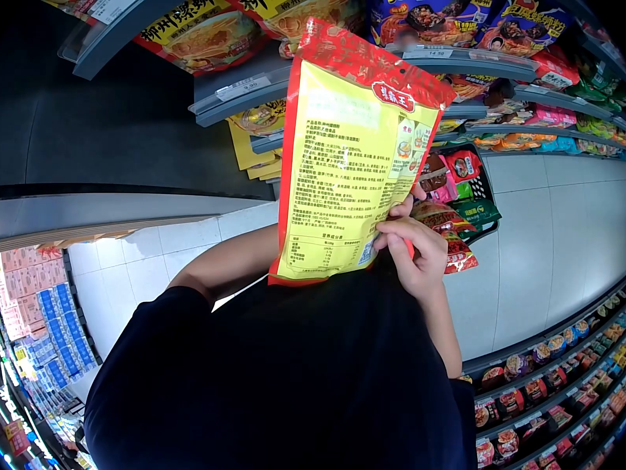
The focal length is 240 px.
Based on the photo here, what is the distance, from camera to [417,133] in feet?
0.699

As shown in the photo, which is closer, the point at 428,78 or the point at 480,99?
the point at 428,78

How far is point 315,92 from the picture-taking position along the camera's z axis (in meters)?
0.157

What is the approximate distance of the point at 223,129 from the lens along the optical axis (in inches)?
31.53

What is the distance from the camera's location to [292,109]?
167 millimetres

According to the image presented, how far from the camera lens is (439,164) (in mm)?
672

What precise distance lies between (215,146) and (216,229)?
80.8 centimetres

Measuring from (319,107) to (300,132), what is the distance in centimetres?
2.6

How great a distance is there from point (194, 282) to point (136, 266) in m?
2.013

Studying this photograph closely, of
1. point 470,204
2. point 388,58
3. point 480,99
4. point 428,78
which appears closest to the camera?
point 388,58

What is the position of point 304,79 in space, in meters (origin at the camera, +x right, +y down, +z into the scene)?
(-0.005, -0.117, 0.152)

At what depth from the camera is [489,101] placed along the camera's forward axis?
0.539 metres

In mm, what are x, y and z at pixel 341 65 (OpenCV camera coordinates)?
(24, -136, 156)

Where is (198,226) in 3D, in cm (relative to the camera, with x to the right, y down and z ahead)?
(-81.0, -6.5, 157.7)

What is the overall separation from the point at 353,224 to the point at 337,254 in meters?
0.039

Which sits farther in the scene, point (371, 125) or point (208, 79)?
point (208, 79)

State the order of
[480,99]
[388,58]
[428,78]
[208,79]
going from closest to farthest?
[388,58] → [428,78] → [208,79] → [480,99]

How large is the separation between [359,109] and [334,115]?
0.92 inches

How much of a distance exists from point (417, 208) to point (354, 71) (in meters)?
0.700

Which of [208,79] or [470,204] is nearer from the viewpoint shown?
[208,79]

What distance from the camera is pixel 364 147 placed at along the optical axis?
0.624 ft

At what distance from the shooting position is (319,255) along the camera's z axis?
245mm

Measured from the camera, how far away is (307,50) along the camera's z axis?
0.135m
